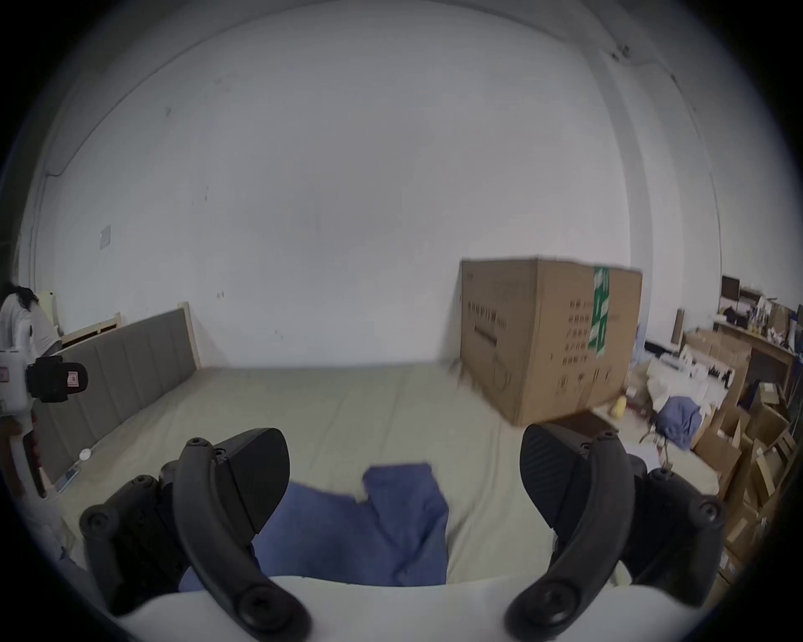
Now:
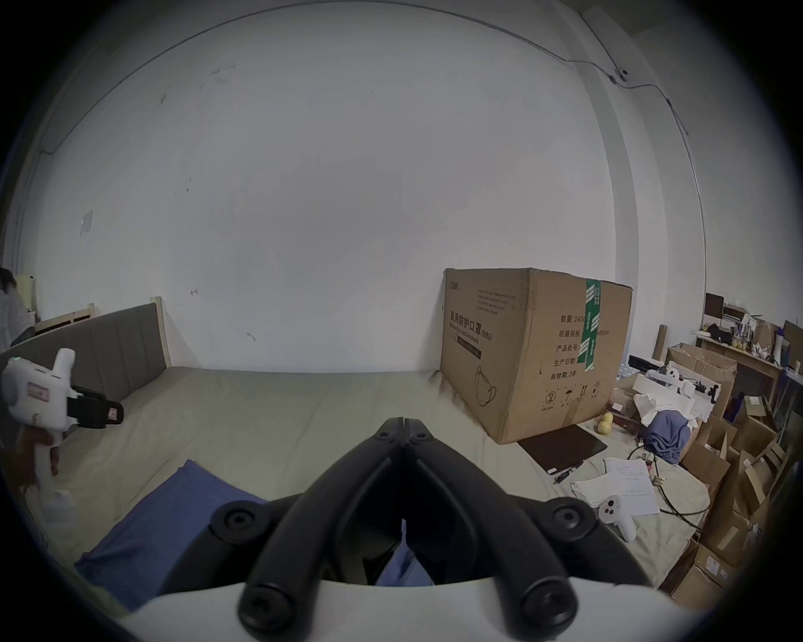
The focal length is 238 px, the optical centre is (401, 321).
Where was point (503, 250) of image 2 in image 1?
[516, 239]
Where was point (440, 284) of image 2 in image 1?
[457, 275]
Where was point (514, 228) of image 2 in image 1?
[525, 217]
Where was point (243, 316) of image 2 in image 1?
[269, 316]
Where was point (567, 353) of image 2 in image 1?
[577, 339]
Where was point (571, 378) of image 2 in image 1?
[583, 363]
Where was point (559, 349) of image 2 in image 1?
[569, 335]
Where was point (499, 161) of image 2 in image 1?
[507, 151]
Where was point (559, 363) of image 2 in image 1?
[570, 349]
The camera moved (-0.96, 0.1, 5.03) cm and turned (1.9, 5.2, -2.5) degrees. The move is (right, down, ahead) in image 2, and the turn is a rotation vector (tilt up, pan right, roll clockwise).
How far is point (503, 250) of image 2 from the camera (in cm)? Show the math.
Same point in image 1: (516, 239)
Lens distortion: too large to triangulate
Estimated depth ≈ 111.6 cm
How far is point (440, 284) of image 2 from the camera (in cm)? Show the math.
Same point in image 1: (457, 275)
Lens distortion: small
Corrected for the turn = (457, 275) rotated by (-1.9, -5.2, 2.5) degrees = (436, 286)
Disparity in x = 436 − 440 = -4 px, too small to triangulate
Estimated depth ≈ 110.4 cm
